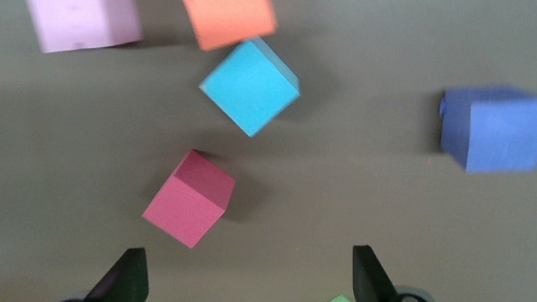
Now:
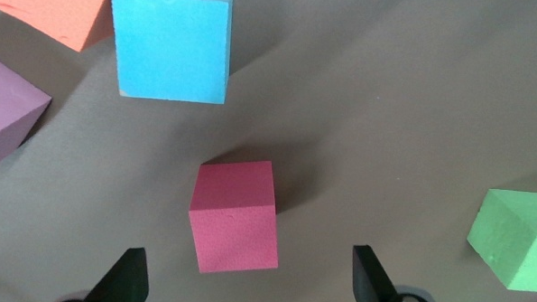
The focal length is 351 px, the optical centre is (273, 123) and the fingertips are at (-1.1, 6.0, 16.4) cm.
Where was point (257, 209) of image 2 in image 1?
[213, 205]
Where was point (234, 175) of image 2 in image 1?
[209, 173]
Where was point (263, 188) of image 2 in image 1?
[222, 195]
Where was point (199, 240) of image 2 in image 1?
[162, 196]
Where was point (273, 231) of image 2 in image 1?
[209, 225]
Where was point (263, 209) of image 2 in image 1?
[216, 208]
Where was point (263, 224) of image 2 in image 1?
[208, 217]
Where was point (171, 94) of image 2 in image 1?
[228, 110]
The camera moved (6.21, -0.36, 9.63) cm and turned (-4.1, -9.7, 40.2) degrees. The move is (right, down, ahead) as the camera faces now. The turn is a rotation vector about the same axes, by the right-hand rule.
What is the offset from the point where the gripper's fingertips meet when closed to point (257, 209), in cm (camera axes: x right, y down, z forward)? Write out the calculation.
Same point in image 1: (213, 205)
Lens distortion: small
With the camera's turn undone = (213, 205) rotated by (4.1, 9.7, -40.2) degrees = (326, 180)
Parallax in x = 326 - 257 = 69 px
Pixels from centre = 326 - 273 = 53 px
Depth = (focal length × move right - pixels from centre × move ahead) / parallax = (351 × 6.21 - 53 × 9.63) / 69 = (2179.71 - 510.39) / 69 = 1669.32 / 69 = 24.2 cm
Right of the camera = (x - centre x) × depth / focal length = (257 - 273) × 24.2 / 351 = -1.1 cm
Down from the camera = (y - centre y) × depth / focal length = (209 - 123) × 24.2 / 351 = 5.9 cm
From the fingertips = (right, down, depth) - fingertips = (-1.1, 5.9, 24.2) - (-1.1, 6.0, 16.4) = (0.0, -0.1, 7.8) cm
If I closed now, would that point be between the fingertips? no
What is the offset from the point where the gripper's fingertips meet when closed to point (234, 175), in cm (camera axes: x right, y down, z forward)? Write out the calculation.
Same point in image 1: (209, 173)
Lens distortion: small
With the camera's turn undone = (209, 173) rotated by (4.1, 9.7, -40.2) degrees = (303, 158)
Parallax in x = 303 - 234 = 69 px
Pixels from centre = 303 - 273 = 30 px
Depth = (focal length × move right - pixels from centre × move ahead) / parallax = (351 × 6.21 - 30 × 9.63) / 69 = (2179.71 - 288.9) / 69 = 1890.81 / 69 = 27.4 cm
Right of the camera = (x - centre x) × depth / focal length = (234 - 273) × 27.4 / 351 = -3.0 cm
Down from the camera = (y - centre y) × depth / focal length = (175 - 123) × 27.4 / 351 = 4.1 cm
From the fingertips = (right, down, depth) - fingertips = (-3.0, 4.1, 27.4) - (-1.1, 6.0, 16.4) = (-1.9, -1.9, 11.0) cm
If I closed now, would that point be between the fingertips? no
